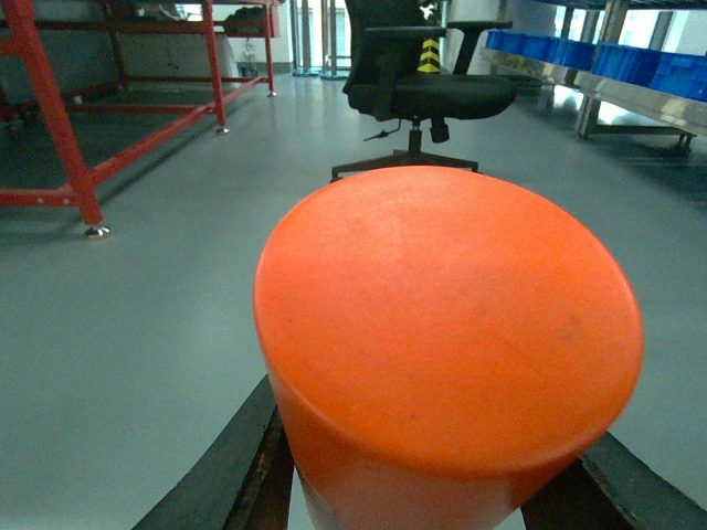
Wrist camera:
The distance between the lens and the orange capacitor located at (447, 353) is 60 mm.
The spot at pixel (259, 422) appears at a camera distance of 74 mm.
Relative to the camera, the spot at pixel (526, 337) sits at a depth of 60 mm.
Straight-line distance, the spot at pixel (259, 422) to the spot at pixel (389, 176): 46 mm.
